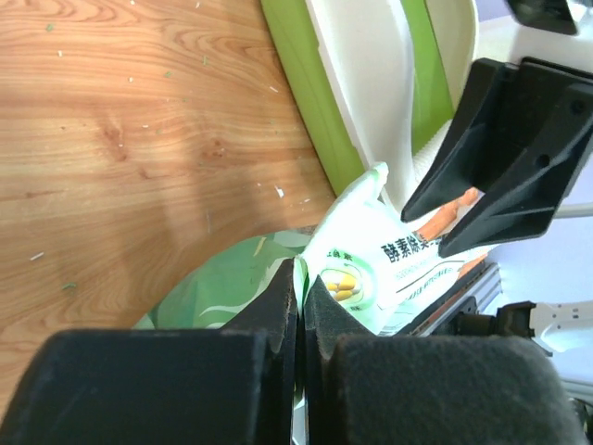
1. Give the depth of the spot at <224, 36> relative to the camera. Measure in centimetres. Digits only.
35.2
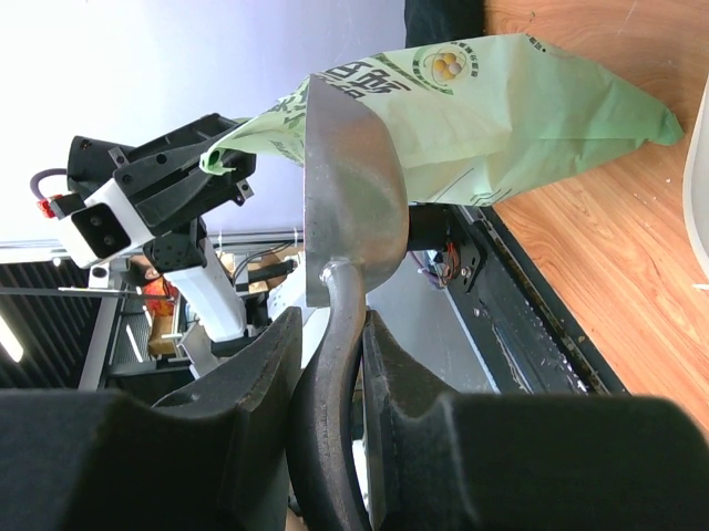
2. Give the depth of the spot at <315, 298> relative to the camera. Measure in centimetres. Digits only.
15.2
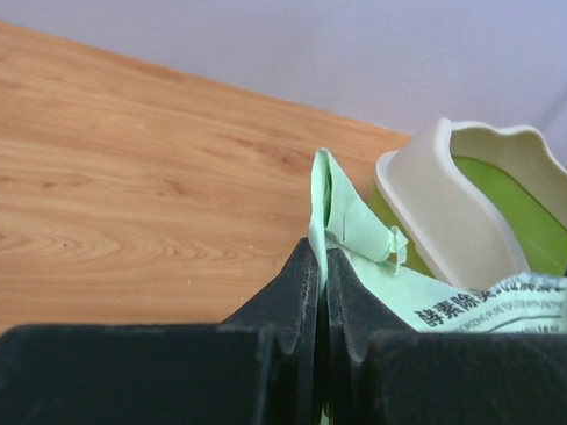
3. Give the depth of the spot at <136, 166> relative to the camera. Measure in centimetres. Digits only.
47.5
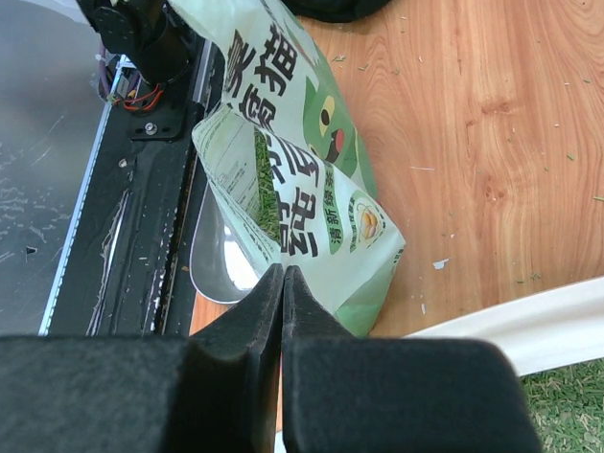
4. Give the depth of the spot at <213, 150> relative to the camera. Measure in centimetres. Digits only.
15.6
